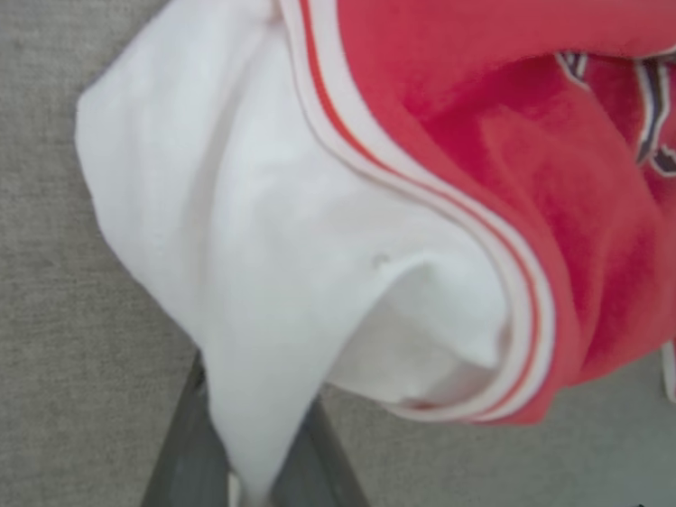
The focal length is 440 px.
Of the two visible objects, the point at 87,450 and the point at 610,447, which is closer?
the point at 87,450

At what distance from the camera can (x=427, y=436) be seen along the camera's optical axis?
0.146 metres

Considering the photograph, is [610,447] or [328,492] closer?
[328,492]

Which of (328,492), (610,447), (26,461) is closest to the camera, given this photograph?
(328,492)

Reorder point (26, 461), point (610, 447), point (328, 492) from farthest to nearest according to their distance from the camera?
point (610, 447) > point (26, 461) > point (328, 492)

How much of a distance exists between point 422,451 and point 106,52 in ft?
0.474

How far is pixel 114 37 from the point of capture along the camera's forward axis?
0.294 ft

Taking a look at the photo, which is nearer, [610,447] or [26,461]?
[26,461]

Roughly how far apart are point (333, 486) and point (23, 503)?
0.279ft

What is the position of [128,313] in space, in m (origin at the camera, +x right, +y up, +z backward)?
(-0.049, -0.014, -0.098)

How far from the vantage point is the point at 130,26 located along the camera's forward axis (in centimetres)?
9.1

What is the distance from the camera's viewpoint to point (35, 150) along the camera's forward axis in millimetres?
84

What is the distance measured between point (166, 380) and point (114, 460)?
24 millimetres

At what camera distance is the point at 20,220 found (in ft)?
0.277

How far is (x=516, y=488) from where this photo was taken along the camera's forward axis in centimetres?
17.7

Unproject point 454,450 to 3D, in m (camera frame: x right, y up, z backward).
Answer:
(0.038, -0.065, -0.153)

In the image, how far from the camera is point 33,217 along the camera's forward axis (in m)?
0.086

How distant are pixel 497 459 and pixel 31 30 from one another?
189 mm

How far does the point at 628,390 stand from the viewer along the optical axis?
0.191 m

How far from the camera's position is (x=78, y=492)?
3.86 inches

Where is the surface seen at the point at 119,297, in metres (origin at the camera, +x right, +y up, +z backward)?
(-0.051, -0.010, -0.096)

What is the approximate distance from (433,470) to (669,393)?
0.116 metres

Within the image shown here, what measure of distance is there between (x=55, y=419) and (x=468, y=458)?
0.130 meters
